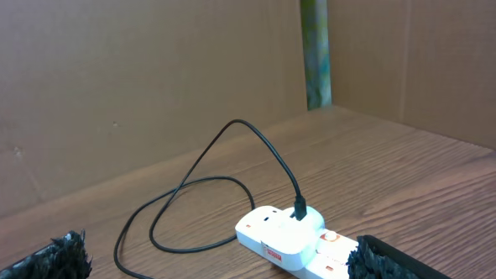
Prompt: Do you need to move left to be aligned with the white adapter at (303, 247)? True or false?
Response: false

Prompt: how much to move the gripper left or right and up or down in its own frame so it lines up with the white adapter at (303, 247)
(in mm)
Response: It's 76 mm right and 127 mm down in the gripper's frame.

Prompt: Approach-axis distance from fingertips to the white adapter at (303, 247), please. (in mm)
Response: Still 132 mm.

